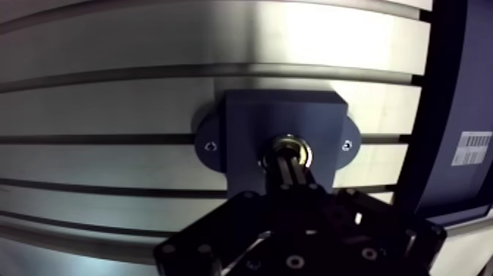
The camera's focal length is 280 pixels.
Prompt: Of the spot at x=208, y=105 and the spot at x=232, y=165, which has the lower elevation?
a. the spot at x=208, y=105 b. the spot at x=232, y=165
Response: a. the spot at x=208, y=105

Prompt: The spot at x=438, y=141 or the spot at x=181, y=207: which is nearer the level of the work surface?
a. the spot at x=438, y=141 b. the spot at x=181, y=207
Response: b. the spot at x=181, y=207

